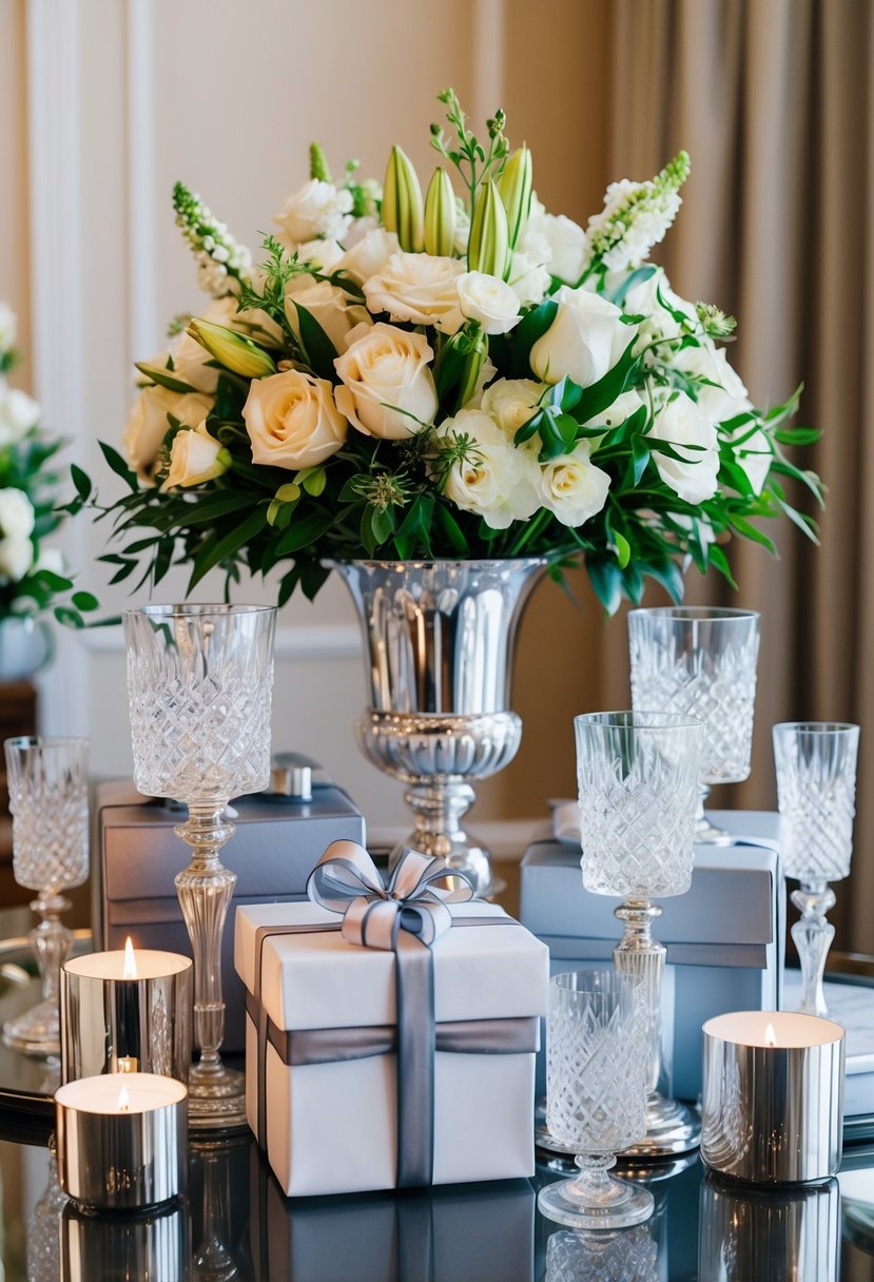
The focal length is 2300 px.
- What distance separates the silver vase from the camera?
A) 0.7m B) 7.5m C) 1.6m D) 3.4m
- C
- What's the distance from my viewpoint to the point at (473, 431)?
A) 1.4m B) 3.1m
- A
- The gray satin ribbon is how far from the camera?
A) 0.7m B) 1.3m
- B
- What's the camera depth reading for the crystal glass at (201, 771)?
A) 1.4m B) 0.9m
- A
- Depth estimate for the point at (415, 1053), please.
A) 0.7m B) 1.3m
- B
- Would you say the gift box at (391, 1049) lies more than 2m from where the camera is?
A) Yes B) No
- B
